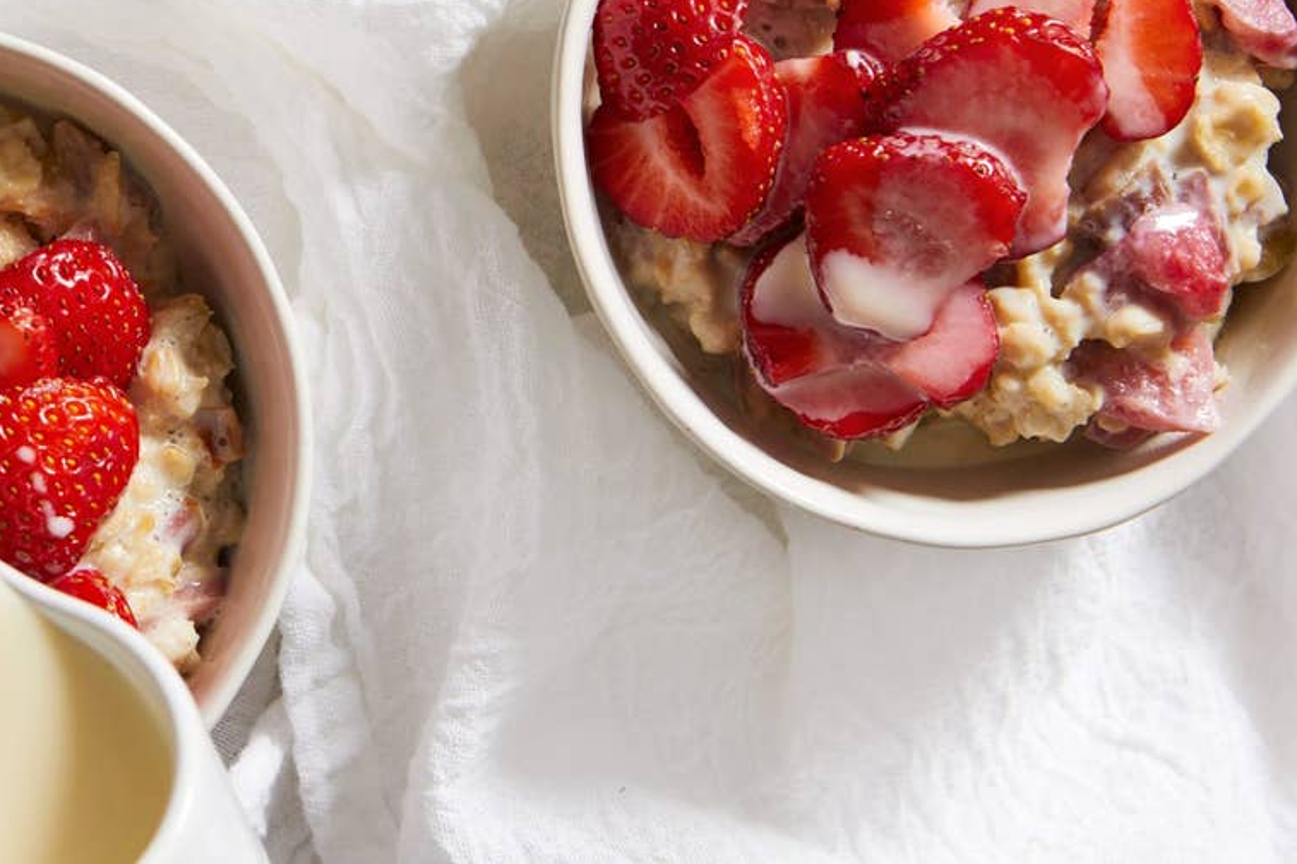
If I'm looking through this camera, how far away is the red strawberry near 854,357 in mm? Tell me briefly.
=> Somewhere near 403 mm.
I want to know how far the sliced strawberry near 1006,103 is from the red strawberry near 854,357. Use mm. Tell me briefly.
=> roughly 43 mm
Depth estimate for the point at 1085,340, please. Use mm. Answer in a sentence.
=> I'd say 414 mm.
